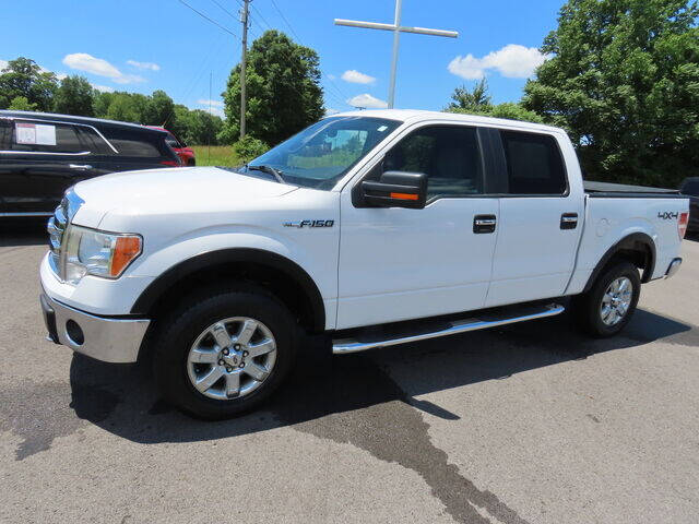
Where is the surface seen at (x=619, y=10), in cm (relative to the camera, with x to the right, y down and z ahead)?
(1333, -1241, 2327)

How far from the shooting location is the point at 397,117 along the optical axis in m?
3.37

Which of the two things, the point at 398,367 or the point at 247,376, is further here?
the point at 398,367

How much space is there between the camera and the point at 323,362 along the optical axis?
3785 millimetres

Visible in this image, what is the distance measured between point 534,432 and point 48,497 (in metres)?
2.72

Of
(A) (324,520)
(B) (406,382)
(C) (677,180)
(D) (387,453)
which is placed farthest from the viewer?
(C) (677,180)

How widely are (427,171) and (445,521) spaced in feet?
7.21

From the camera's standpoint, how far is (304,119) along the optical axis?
52.6 metres

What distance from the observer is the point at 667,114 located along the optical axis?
813 inches

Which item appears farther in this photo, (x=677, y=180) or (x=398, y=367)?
(x=677, y=180)

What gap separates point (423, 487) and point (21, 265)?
562cm

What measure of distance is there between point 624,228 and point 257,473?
3.88 metres

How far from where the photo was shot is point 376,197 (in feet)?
9.40

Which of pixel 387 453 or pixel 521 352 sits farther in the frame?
pixel 521 352

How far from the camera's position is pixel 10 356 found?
3.50 meters

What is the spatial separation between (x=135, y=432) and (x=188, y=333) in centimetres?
70

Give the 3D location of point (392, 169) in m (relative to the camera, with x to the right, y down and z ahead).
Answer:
(0.29, -0.61, 3.13)

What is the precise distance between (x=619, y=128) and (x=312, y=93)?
130ft

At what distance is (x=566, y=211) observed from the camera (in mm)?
3926

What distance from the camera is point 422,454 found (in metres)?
2.71

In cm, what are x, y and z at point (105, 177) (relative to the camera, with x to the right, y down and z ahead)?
(-168, -58, 325)

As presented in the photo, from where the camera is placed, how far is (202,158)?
3344cm

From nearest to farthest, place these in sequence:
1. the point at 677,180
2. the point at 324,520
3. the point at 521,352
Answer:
the point at 324,520, the point at 521,352, the point at 677,180
